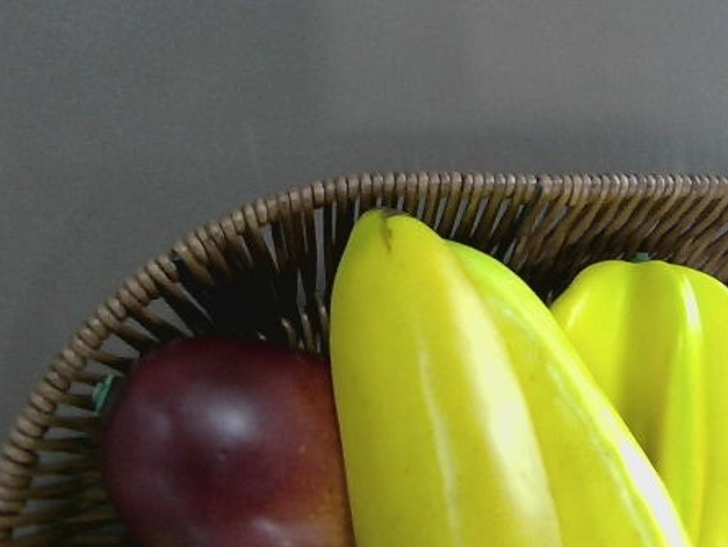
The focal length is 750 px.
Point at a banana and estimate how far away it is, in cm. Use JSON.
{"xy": [458, 542], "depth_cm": 14.8}
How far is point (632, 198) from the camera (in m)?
0.223
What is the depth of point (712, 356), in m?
0.206
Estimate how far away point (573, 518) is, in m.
0.168
